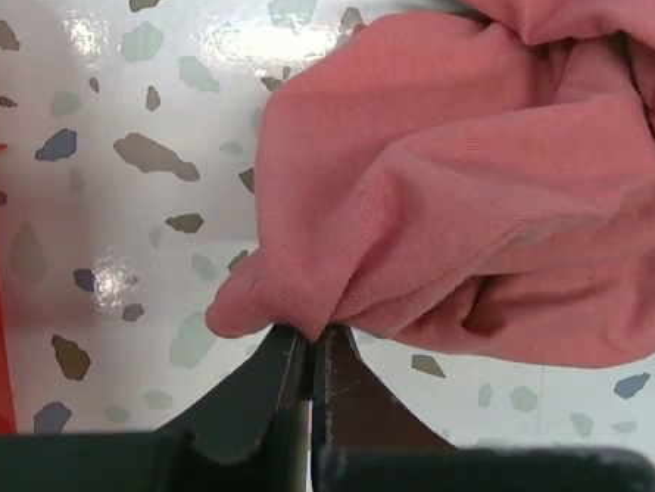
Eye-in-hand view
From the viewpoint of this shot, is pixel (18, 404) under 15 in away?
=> Yes
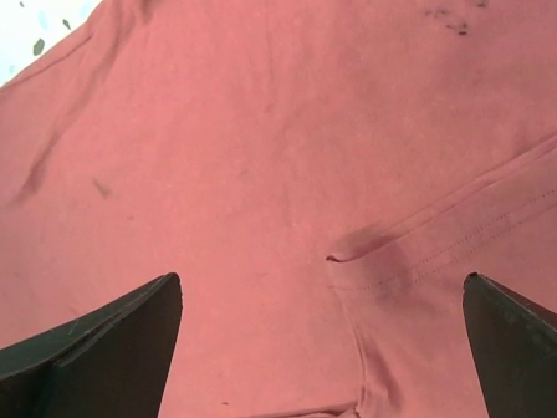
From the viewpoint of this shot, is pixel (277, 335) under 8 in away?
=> No
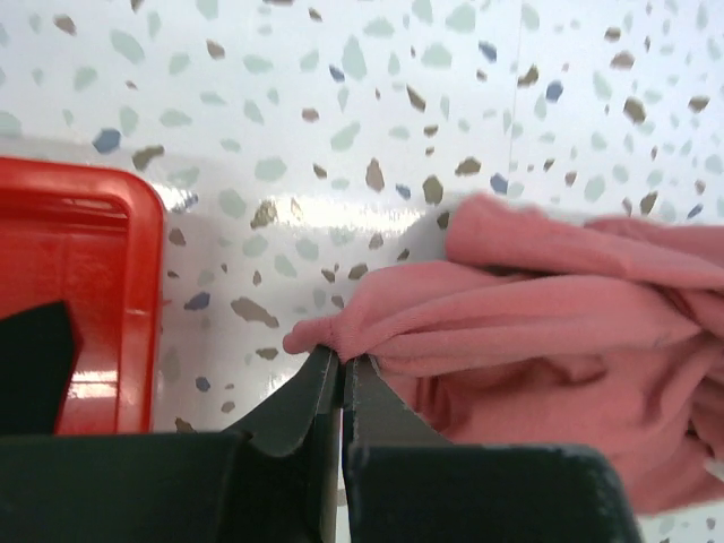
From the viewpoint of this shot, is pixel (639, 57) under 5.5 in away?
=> No
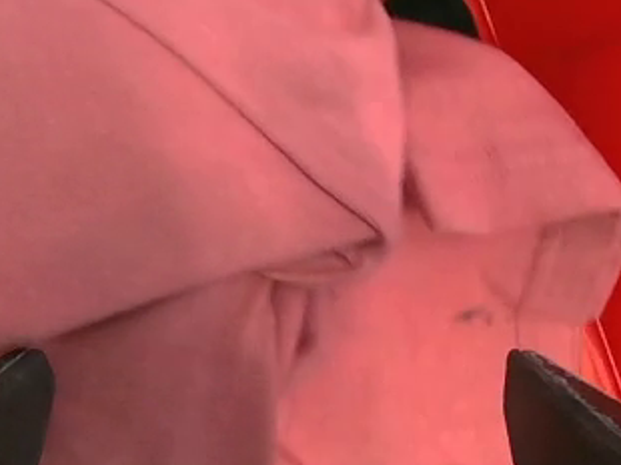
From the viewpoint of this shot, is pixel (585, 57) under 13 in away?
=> Yes
